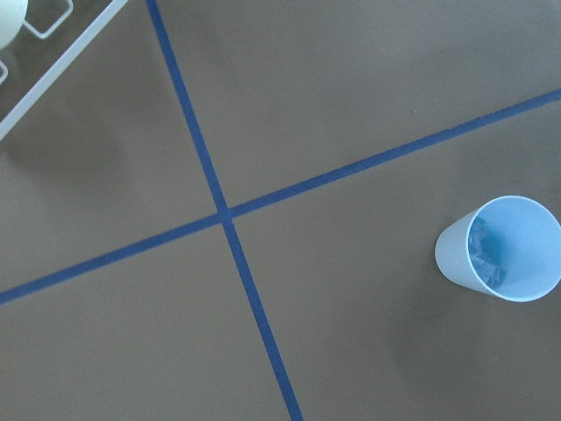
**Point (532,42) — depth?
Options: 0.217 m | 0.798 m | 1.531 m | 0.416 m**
0.416 m

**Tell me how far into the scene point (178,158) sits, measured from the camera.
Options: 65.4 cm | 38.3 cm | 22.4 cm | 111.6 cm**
38.3 cm

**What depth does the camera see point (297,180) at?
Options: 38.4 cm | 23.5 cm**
38.4 cm

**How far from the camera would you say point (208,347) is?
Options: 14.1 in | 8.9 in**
14.1 in

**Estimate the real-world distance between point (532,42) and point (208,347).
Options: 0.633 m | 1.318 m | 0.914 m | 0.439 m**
0.439 m

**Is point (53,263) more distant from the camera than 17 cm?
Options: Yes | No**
Yes

